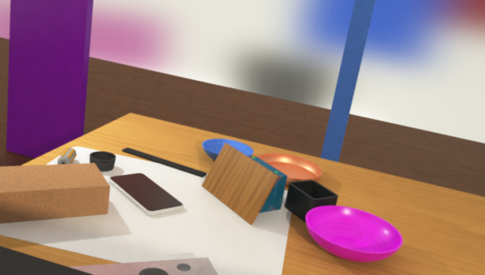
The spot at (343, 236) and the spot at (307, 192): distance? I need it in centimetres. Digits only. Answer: 13.3
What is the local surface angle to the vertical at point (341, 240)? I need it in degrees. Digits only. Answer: 90
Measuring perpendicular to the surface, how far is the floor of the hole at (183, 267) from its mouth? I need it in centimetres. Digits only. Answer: 0.5
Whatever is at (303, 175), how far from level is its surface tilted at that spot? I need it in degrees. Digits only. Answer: 0
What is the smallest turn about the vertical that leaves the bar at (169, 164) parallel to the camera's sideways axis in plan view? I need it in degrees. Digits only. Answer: 24
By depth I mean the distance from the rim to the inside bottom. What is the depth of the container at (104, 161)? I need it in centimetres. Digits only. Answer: 2.1
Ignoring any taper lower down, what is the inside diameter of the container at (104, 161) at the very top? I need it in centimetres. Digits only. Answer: 4.4
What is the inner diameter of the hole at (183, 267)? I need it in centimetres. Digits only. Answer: 1.8
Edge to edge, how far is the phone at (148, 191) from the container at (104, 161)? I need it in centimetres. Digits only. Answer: 3.7
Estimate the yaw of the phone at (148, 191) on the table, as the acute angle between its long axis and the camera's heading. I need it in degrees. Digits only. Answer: 43
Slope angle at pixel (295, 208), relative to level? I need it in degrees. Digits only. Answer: 90
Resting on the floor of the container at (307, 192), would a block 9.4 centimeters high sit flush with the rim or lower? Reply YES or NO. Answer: NO
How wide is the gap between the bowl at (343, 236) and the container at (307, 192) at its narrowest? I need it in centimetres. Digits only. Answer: 0.8
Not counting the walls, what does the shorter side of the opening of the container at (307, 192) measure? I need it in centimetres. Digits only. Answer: 5.3
